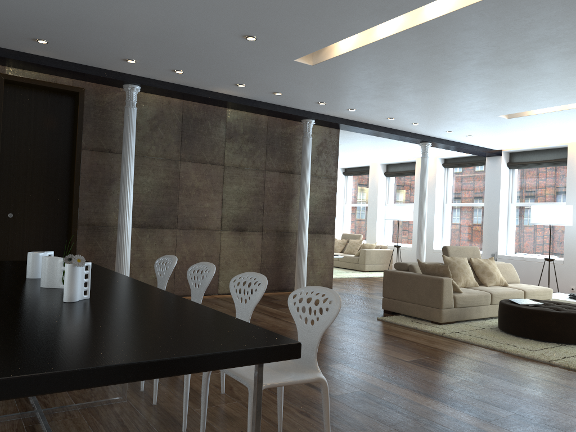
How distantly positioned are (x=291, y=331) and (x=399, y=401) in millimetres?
2166

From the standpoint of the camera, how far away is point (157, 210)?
23.4 ft

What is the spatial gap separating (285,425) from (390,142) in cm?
863

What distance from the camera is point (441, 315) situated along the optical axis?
19.7 ft

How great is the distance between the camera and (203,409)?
2.51 metres

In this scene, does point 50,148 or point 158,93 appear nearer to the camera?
point 50,148

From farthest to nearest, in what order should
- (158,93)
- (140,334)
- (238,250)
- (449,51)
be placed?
(238,250) > (158,93) > (449,51) > (140,334)

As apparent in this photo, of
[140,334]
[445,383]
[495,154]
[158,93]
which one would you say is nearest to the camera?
[140,334]

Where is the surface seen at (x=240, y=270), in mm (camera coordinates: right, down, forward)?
(-755, 871, 7925)

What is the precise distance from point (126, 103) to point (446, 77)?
13.5 feet

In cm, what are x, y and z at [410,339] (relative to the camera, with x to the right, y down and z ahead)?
(129, 130, 526)

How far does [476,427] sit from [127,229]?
499cm

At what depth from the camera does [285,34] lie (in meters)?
4.84

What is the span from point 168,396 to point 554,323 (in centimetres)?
414

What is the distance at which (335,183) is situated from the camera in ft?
29.6

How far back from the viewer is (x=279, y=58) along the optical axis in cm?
558

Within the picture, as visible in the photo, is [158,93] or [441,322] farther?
[158,93]

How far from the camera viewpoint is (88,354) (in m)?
1.54

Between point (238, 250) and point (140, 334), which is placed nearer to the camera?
point (140, 334)

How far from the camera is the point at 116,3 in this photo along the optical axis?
4.32 m

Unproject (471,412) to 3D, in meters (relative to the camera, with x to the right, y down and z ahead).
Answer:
(1.18, 1.27, 3.23)

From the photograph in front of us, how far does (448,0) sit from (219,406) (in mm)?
3671

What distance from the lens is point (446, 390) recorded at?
365 cm
